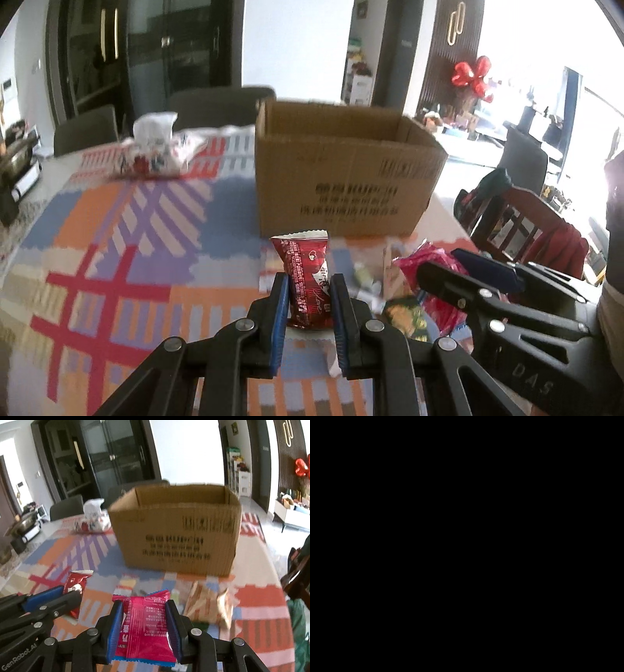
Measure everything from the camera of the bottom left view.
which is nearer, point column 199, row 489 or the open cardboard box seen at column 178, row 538 the open cardboard box seen at column 178, row 538
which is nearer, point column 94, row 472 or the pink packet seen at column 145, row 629 the pink packet seen at column 145, row 629
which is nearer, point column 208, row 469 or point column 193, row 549 point column 193, row 549
